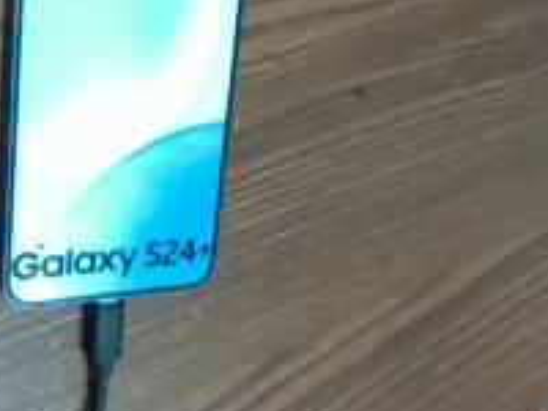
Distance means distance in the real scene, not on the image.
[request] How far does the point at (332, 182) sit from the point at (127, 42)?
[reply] ~4.2 in
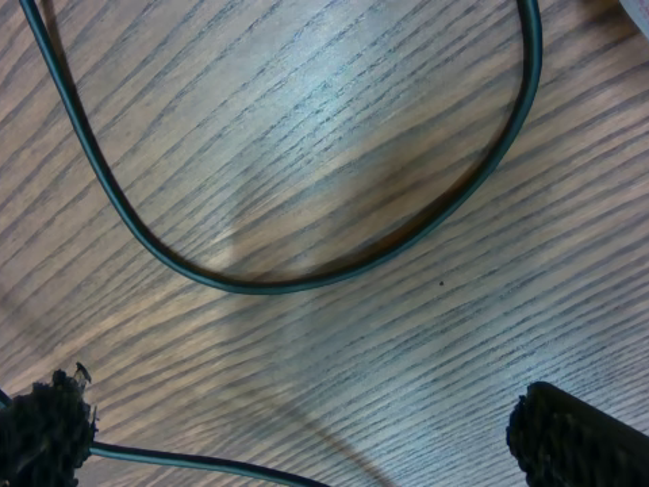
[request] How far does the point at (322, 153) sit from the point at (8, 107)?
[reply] ~4.9 in
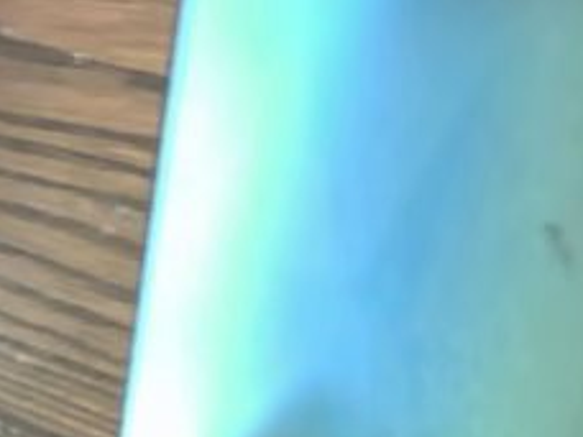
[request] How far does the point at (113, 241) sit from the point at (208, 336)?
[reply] ~1.1 in
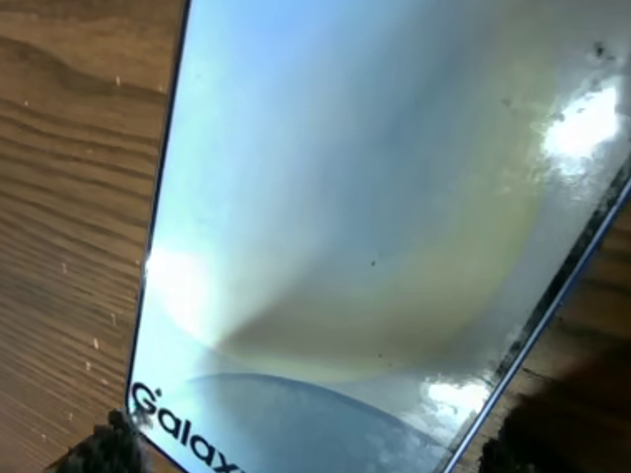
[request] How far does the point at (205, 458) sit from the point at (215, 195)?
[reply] ~2.6 in
